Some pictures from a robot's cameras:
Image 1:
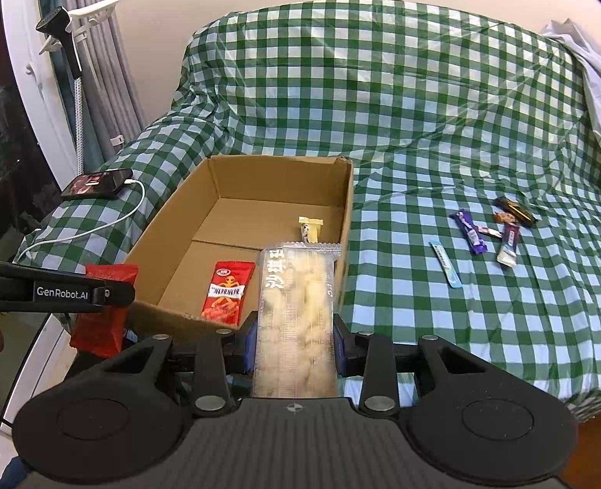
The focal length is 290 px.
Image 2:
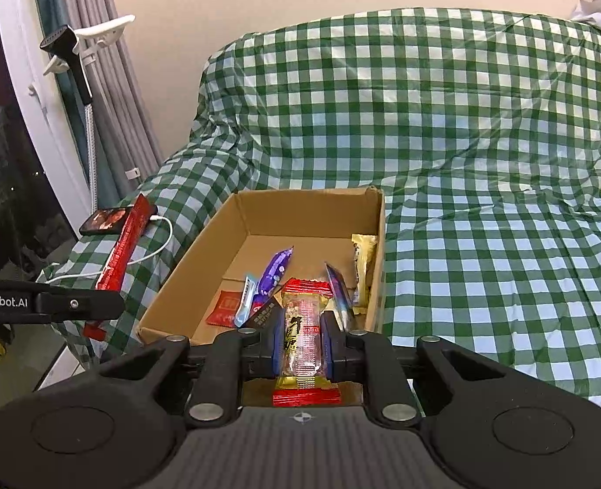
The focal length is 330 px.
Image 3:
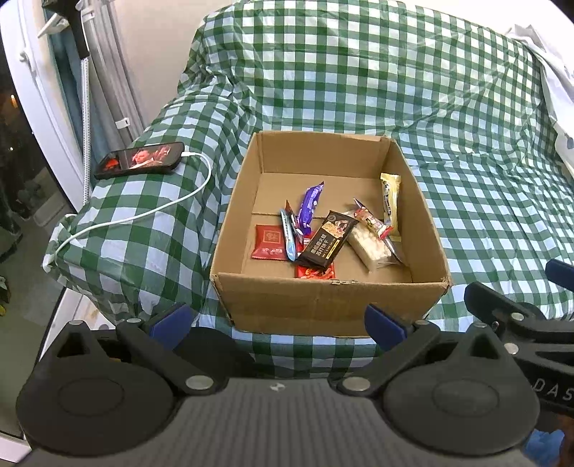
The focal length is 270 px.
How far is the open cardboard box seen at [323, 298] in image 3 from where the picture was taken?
~0.292 meters.
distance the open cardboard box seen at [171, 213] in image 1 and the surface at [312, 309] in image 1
~0.384 meters.
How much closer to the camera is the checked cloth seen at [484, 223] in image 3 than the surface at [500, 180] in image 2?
0.211 meters.
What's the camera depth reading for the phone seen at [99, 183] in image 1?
~0.430 meters.
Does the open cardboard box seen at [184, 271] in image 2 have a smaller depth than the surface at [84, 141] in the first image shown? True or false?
True.
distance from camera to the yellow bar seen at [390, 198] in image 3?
~0.427 meters.
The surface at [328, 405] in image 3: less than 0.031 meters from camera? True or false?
False.
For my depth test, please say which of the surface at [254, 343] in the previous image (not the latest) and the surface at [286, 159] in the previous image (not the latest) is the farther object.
The surface at [286, 159] in the previous image (not the latest).
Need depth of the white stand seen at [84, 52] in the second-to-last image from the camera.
~0.658 meters.
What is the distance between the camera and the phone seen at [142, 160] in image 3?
~0.384 meters.
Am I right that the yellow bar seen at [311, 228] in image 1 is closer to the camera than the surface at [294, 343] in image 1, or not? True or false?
False.
